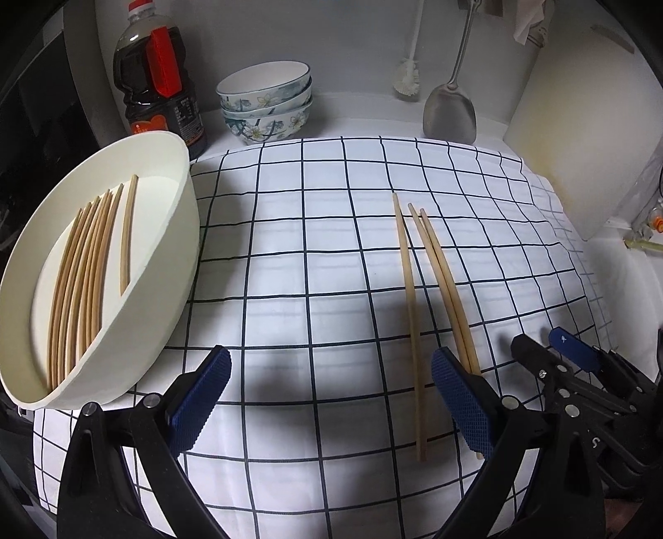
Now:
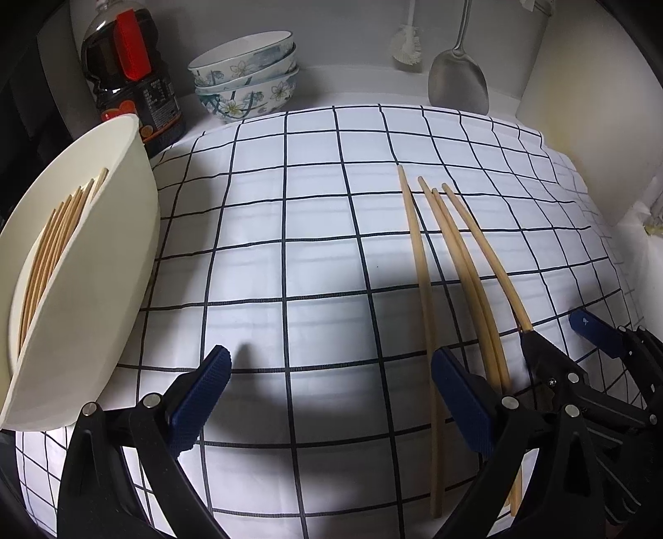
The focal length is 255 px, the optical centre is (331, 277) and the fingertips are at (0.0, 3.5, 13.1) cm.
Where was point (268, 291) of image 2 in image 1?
[295, 289]
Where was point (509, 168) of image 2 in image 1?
[488, 192]
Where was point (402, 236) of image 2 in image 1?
[394, 251]
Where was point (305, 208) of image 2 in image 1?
[320, 227]
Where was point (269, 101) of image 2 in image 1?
[287, 129]
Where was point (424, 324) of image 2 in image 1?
[409, 316]
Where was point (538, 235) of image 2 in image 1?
[507, 251]
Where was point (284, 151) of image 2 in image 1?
[301, 177]
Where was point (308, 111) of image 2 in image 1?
[320, 140]
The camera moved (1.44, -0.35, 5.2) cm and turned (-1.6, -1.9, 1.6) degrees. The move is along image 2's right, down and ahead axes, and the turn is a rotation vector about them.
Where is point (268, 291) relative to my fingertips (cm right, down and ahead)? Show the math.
Match in image 1: (295, 289)
Lens distortion: small
Without the rotation = (295, 289) rotated by (1.6, 1.9, -1.6) degrees = (304, 283)
Shift in x = 304 - 268 = 36 px
Pixels from centre = 304 - 331 = -27 px
Depth = (focal length * move right - pixels from centre * move ahead) / shift = (255 * 1.44 - (-27) * 5.2) / 36 = (367.2 - (-140.4)) / 36 = 507.6 / 36 = 14.1 cm
Right of the camera = (x - centre x) * depth / focal length = (268 - 331) * 14.1 / 255 = -3.5 cm
Down from the camera = (y - centre y) * depth / focal length = (291 - 277) * 14.1 / 255 = 0.8 cm
Offset = (right, down, depth) - fingertips = (-3.5, 0.8, 14.1) - (0.0, 3.5, 13.1) = (-3.5, -2.7, 1.0) cm
Between the fingers? no
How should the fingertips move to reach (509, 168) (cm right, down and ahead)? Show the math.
Match in image 1: (488, 192)
Lens distortion: too large to triangulate
Depth ≈ 21.1 cm
Right of the camera ≈ 19.6 cm
Down from the camera ≈ -12.0 cm
Offset = (right, down, depth) - fingertips = (19.6, -12.0, 21.1) - (0.0, 3.5, 13.1) = (19.6, -15.5, 8.0) cm
Between the fingers? no
